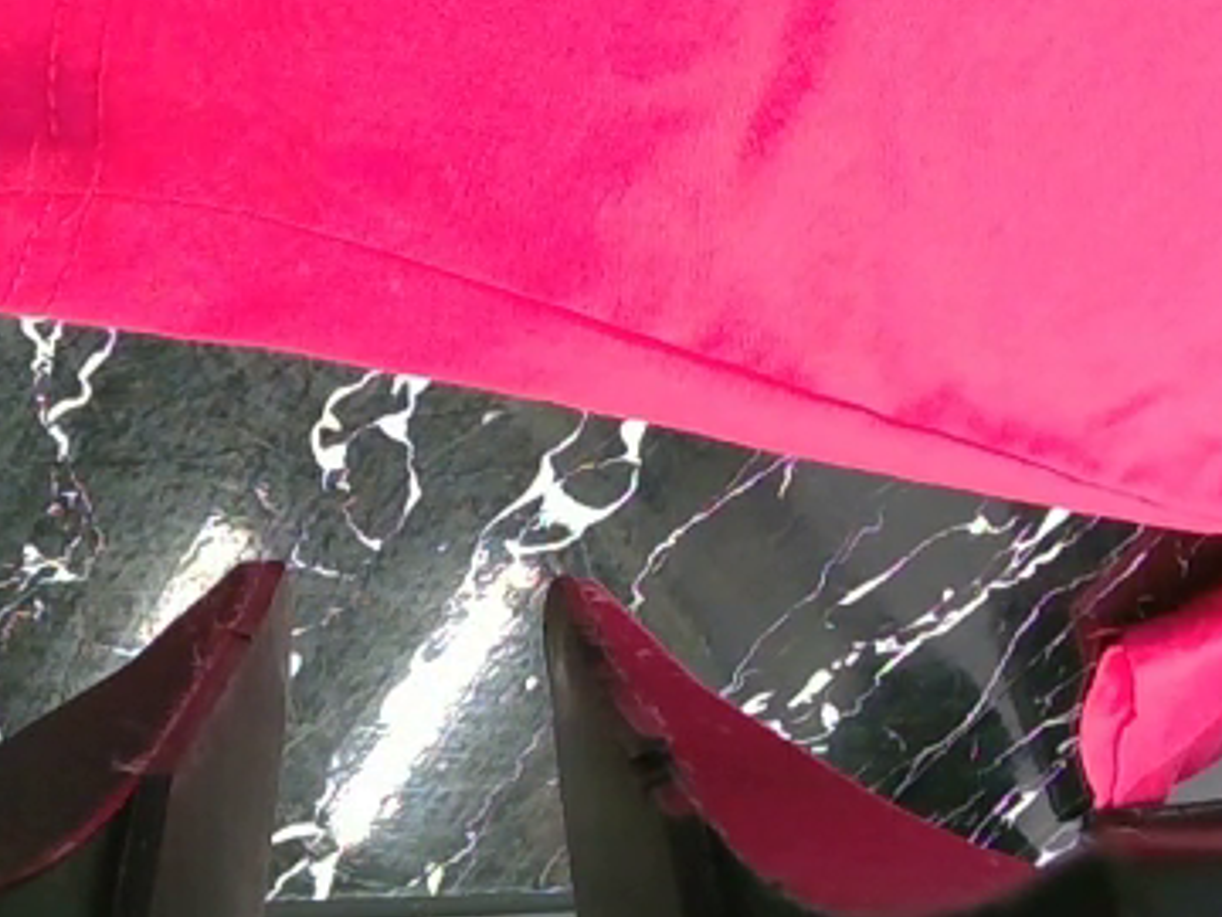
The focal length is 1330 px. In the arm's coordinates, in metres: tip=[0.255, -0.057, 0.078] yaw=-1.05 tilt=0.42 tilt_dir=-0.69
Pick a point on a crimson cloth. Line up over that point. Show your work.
Crimson cloth: pixel (931, 42)
Spot straight below the gripper: (263, 298)
Error right in the picture ≈ 0.117 m
Error up in the picture ≈ 0.018 m
Picture right, in the arm's axes = (cos(yaw), sin(yaw)) = (cos(-1.05), sin(-1.05)) = (0.498, -0.867)
Picture up, in the arm's axes = (-sin(yaw), cos(yaw)) = (0.867, 0.498)
Move = error right × picture right + error up × picture up = 0.117 × (0.498, -0.867) + 0.018 × (0.867, 0.498) = (0.074, -0.092) m
Goal = tip + move = (0.255, -0.057) + (0.074, -0.092) = (0.329, -0.149) m
Distance to move = √(0.074² + (-0.092)²) = 0.118 m
Lined up before moving (within 0.02 m)? 0.118 ≥ 0.02, so no
